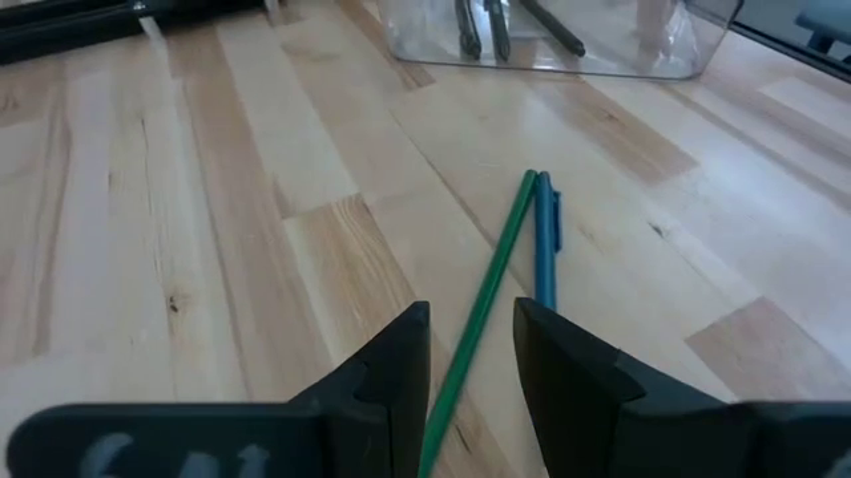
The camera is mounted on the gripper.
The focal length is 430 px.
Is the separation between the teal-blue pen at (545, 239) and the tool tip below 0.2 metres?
Yes.
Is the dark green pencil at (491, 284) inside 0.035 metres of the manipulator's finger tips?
No.
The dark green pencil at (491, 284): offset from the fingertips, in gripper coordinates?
Right by 0.017 metres, down by 0.029 metres, forward by 0.081 metres.
